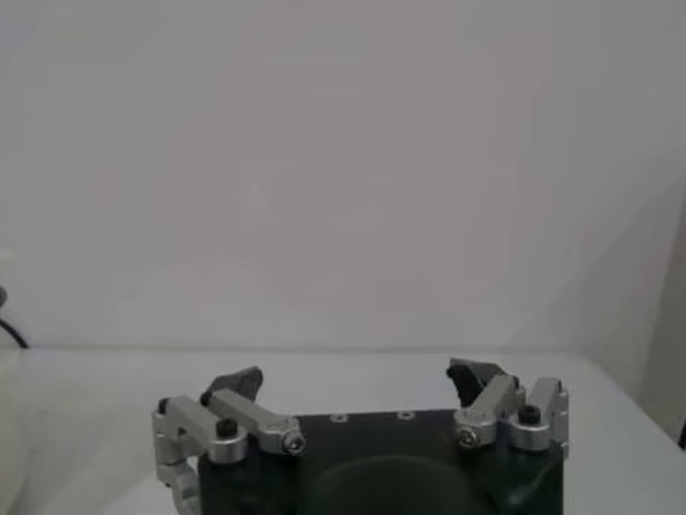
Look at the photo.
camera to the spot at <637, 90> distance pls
49.0 cm
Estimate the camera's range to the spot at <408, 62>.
49.7 cm
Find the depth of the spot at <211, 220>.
55.6 cm
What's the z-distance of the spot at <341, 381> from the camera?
50.8 cm
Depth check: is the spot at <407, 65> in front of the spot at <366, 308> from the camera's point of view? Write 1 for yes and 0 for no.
1
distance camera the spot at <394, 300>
56.9 cm
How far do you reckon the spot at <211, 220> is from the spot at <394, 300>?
24.4 cm
